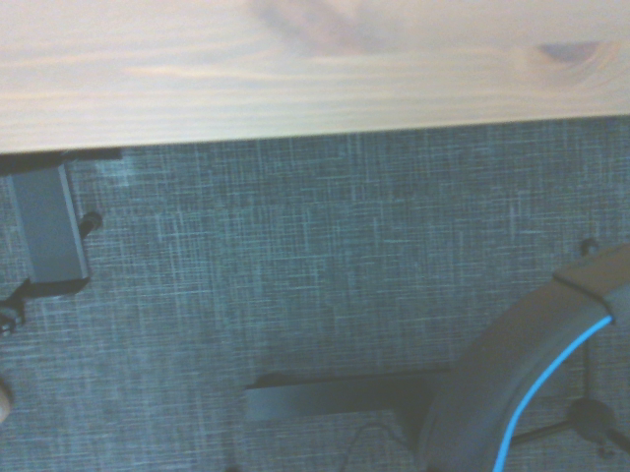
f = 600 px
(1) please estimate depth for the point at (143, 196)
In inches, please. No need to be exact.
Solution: 43 inches
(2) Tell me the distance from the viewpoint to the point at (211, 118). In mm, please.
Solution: 324 millimetres
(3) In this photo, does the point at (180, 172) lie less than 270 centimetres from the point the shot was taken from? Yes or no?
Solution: yes
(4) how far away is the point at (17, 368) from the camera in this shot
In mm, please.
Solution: 1133 millimetres
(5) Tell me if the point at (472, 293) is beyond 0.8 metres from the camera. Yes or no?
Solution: yes
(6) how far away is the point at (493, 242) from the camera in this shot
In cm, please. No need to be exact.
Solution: 114 centimetres
